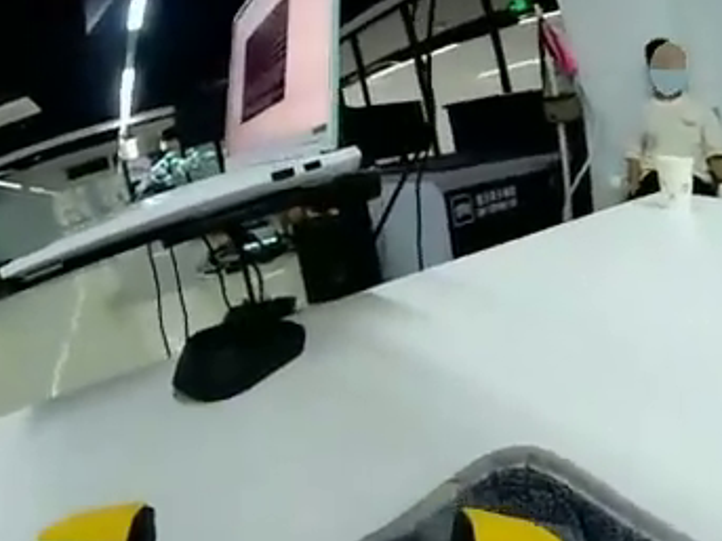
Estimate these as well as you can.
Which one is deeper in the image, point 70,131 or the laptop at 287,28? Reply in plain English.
In this photo, of the laptop at 287,28 and point 70,131, the more distant one is point 70,131.
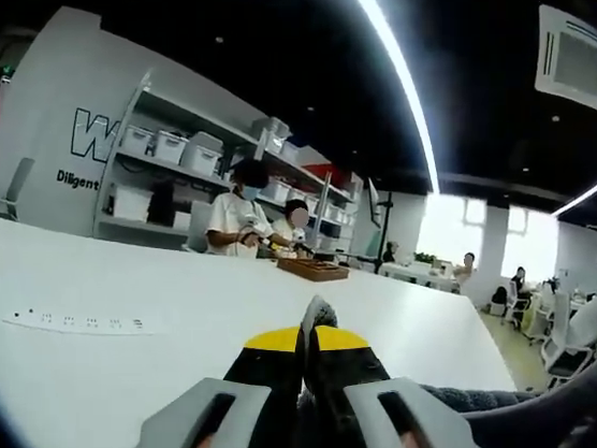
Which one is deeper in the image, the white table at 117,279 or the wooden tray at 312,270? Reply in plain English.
In this photo, of the wooden tray at 312,270 and the white table at 117,279, the more distant one is the wooden tray.
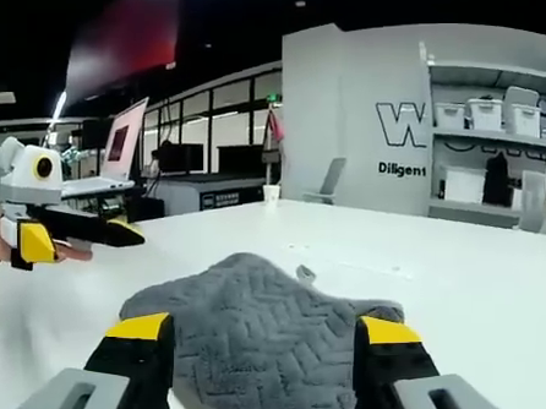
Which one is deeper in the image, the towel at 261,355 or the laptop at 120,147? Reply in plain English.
In this photo, of the laptop at 120,147 and the towel at 261,355, the more distant one is the laptop.
